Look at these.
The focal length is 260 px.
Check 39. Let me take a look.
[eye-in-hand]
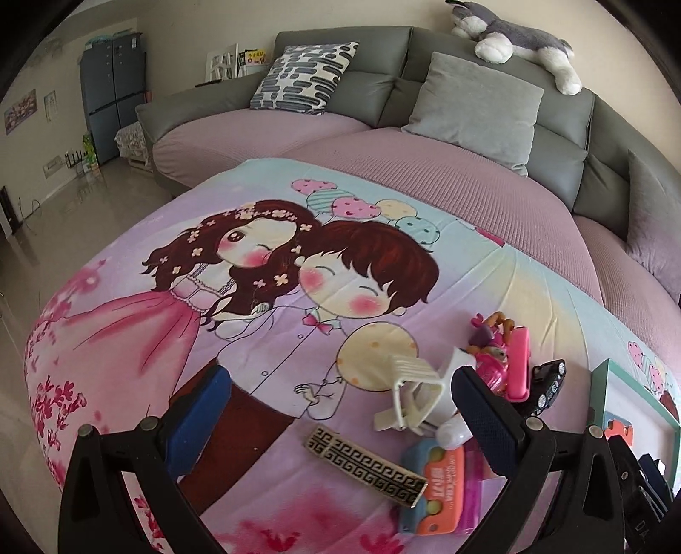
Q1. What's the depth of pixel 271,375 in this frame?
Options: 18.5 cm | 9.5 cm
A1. 18.5 cm

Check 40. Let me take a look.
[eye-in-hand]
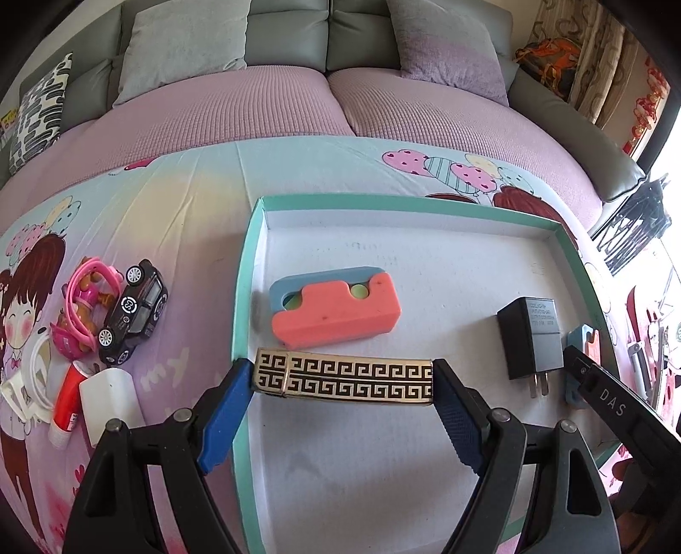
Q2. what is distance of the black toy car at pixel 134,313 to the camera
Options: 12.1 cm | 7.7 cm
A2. 12.1 cm

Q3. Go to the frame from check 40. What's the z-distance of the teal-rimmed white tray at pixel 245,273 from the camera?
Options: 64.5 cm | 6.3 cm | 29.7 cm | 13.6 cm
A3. 13.6 cm

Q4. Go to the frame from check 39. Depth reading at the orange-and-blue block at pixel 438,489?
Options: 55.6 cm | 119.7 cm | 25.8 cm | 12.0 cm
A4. 12.0 cm

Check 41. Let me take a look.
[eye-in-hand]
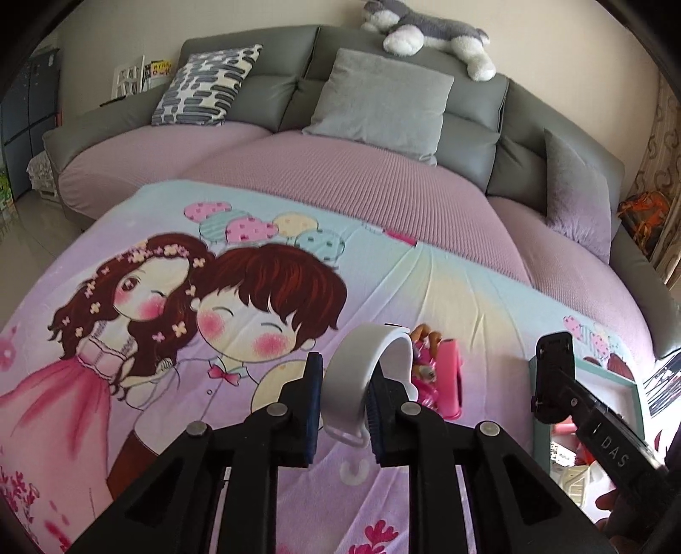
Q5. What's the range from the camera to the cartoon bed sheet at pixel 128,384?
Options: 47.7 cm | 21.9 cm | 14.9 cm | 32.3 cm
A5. 14.9 cm

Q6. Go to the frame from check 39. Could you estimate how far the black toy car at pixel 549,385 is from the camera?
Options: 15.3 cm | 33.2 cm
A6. 15.3 cm

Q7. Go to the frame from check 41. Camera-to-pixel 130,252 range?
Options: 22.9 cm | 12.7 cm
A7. 22.9 cm

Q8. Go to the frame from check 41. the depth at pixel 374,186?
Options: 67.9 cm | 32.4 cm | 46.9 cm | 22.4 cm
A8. 46.9 cm

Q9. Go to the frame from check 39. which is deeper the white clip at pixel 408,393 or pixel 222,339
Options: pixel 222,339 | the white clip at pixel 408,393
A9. pixel 222,339

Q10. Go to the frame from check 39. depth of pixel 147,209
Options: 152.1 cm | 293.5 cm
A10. 152.1 cm

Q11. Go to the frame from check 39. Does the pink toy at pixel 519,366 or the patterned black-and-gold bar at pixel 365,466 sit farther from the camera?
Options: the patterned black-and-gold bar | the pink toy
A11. the pink toy

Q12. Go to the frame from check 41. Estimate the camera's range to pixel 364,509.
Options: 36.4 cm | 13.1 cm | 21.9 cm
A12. 13.1 cm

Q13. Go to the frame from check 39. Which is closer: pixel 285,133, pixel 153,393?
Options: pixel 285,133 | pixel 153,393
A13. pixel 153,393

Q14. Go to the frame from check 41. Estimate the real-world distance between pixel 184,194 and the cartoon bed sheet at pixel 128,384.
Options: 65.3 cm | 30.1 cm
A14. 30.1 cm

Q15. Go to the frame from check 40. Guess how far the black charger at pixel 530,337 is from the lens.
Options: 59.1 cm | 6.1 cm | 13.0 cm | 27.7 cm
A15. 13.0 cm

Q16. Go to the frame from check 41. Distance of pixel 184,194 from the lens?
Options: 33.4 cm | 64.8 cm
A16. 33.4 cm

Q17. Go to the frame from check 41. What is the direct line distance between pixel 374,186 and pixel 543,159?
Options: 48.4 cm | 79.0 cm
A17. 79.0 cm

